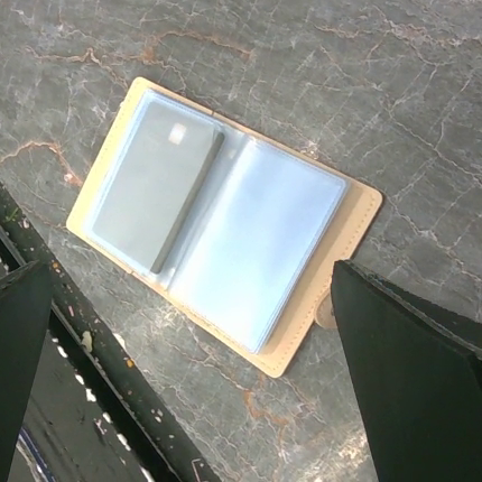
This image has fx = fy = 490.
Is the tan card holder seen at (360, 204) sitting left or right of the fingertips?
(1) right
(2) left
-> 1
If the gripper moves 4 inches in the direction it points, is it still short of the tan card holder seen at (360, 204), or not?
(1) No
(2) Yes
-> 1
